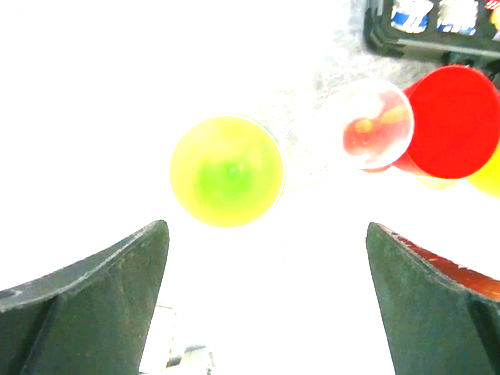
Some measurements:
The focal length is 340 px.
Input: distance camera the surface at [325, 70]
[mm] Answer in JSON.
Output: {"result_mm": 401}
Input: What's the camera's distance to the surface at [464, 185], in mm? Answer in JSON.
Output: {"result_mm": 409}
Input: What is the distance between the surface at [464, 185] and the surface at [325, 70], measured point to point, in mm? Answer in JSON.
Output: {"result_mm": 227}
